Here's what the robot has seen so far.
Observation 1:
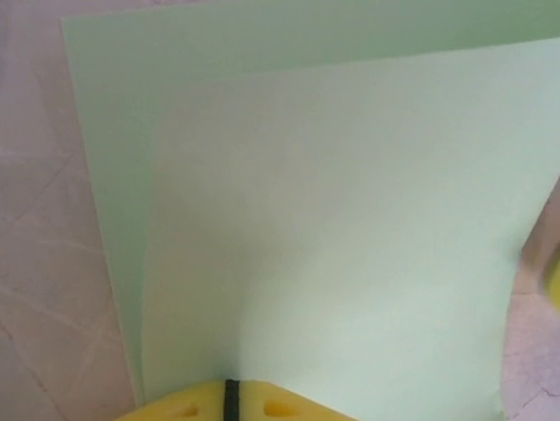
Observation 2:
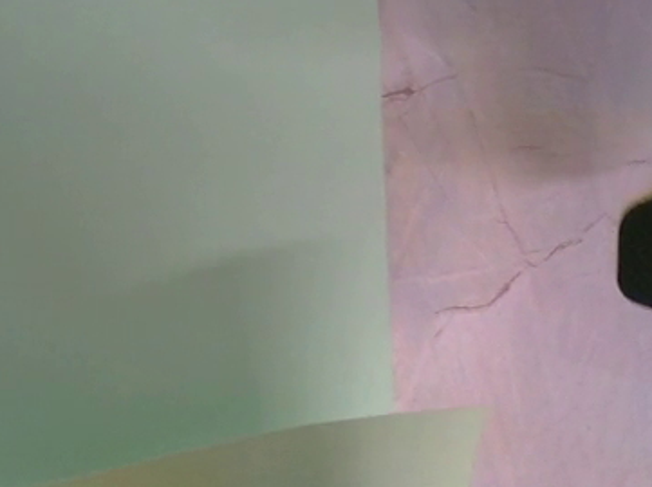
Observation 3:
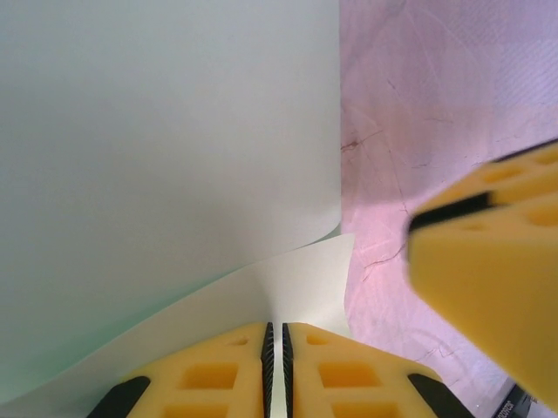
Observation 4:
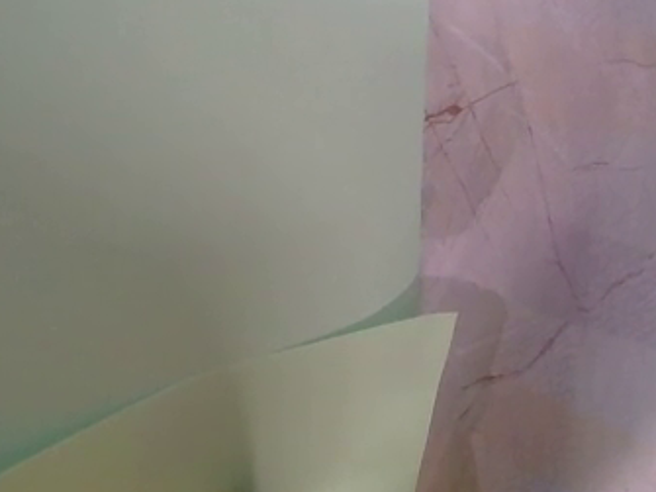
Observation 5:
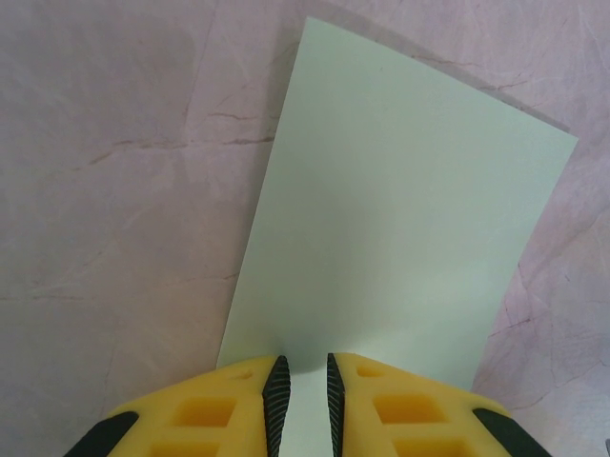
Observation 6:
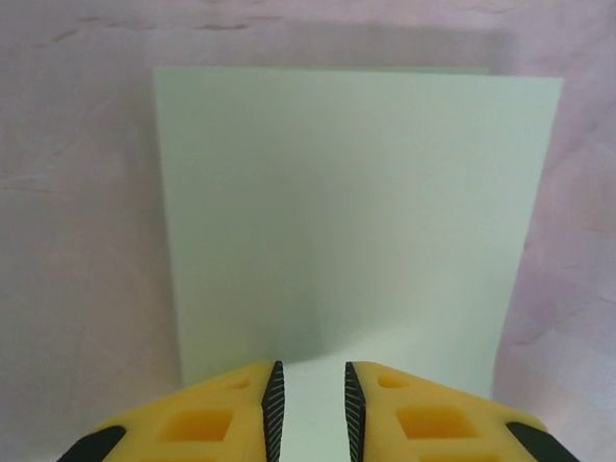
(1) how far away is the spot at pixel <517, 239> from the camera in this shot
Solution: Approx. 144mm
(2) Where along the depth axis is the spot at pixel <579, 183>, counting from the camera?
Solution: Approx. 154mm
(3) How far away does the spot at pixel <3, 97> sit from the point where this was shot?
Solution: Approx. 62mm
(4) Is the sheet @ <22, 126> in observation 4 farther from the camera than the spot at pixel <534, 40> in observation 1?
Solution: Nope
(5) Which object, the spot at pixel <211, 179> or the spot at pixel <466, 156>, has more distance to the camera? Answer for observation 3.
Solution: The spot at pixel <466, 156>
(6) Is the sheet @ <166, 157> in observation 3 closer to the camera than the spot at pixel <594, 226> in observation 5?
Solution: Yep
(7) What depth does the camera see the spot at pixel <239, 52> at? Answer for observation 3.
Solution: Approx. 69mm
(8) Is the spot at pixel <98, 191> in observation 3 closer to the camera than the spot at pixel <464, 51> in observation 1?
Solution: Yep
